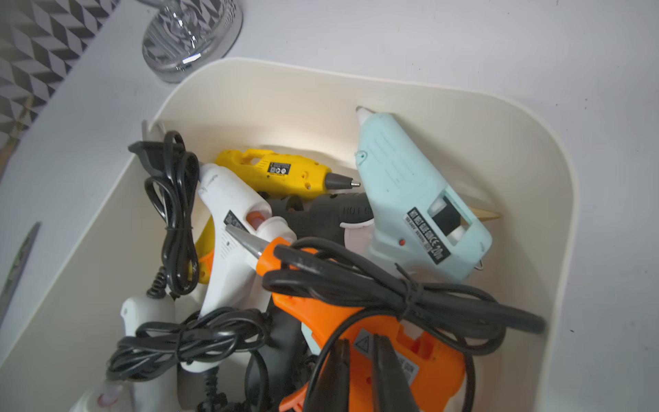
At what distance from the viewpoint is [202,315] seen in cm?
13.3

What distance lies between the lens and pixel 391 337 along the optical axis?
101 millimetres

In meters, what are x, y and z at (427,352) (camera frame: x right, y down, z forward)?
(0.041, 0.058, 0.102)

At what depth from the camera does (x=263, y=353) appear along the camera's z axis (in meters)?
0.133

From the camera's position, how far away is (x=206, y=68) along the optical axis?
160mm

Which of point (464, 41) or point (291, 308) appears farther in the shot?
point (464, 41)

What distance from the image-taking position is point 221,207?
14.4 cm

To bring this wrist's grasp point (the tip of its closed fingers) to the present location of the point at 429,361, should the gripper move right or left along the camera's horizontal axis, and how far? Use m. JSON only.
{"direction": "right", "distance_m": 0.035}

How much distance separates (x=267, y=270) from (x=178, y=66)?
33.8 cm

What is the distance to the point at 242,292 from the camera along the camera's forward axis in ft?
0.444

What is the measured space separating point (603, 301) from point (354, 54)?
0.910 feet

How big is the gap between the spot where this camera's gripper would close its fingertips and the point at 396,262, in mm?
51

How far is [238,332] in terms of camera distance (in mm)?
119

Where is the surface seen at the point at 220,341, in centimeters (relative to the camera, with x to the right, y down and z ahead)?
(-6.0, 6.3, 12.0)

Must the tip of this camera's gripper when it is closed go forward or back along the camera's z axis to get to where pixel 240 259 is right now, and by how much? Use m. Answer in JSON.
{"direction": "forward", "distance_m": 0.036}

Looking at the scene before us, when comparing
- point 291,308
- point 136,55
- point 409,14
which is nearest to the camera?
point 291,308

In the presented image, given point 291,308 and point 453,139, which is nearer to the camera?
point 291,308

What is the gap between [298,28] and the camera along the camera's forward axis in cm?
28.7

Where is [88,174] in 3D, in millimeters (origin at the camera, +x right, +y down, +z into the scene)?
(-310, -42, 289)

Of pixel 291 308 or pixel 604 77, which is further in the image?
pixel 604 77

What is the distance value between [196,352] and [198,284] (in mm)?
64

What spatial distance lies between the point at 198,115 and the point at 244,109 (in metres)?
0.035

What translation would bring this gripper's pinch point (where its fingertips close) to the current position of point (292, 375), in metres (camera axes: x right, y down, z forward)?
(-0.029, 0.035, 0.034)

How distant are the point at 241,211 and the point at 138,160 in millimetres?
93

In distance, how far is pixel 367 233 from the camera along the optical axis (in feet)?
0.463

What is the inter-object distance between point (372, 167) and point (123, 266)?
0.624 ft

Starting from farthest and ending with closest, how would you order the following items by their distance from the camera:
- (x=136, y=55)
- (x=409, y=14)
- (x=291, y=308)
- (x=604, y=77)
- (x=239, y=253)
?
1. (x=136, y=55)
2. (x=409, y=14)
3. (x=604, y=77)
4. (x=239, y=253)
5. (x=291, y=308)
